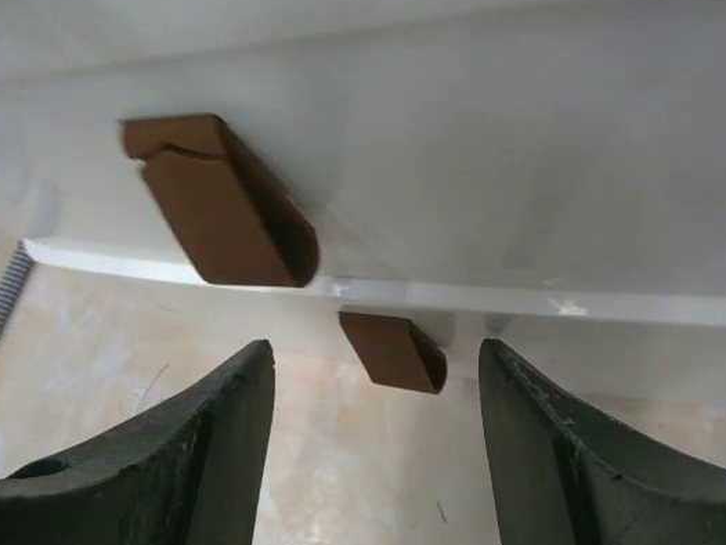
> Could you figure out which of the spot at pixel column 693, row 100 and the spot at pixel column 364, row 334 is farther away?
spot at pixel column 364, row 334
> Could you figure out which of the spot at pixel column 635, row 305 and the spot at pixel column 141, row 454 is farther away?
spot at pixel column 635, row 305
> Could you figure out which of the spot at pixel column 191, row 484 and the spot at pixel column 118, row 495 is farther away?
spot at pixel column 191, row 484
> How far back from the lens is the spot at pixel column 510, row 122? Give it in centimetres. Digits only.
7.5
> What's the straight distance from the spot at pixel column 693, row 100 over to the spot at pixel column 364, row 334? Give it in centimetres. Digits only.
10.2
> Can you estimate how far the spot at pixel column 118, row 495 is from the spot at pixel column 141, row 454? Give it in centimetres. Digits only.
1.8
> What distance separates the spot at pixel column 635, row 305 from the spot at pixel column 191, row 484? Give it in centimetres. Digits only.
8.4
